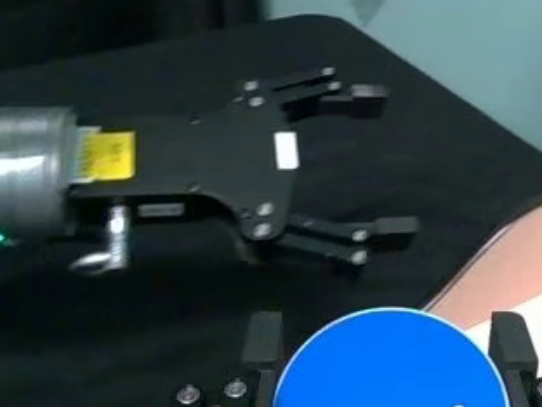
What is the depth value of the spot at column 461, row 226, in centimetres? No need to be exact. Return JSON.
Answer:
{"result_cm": 48}
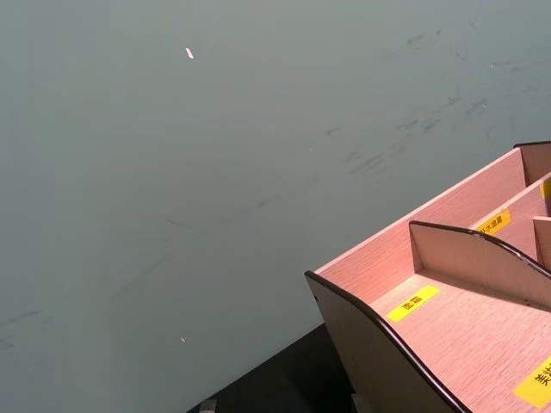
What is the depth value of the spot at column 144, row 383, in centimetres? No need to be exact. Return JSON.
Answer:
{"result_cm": 38}
